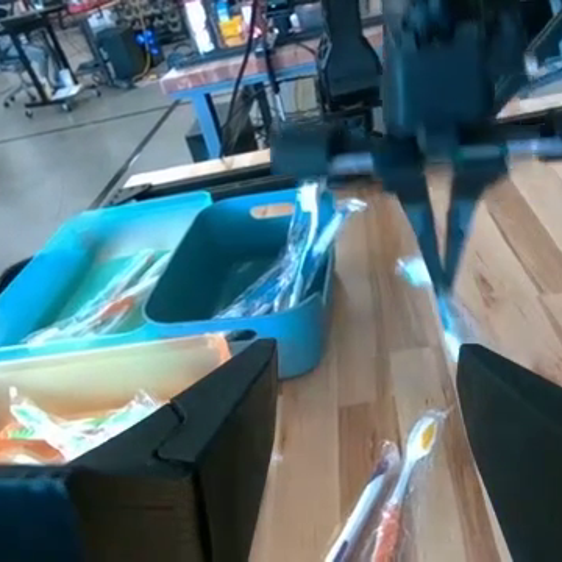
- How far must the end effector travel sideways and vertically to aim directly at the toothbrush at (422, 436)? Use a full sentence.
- Lining the jaws up with the toothbrush at (422, 436) requires a translation of 5.7 cm right and 15.9 cm down.
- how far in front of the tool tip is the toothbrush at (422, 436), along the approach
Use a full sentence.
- The forward offset of the toothbrush at (422, 436) from the gripper's fingertips along the gripper's axis is 19.2 cm.
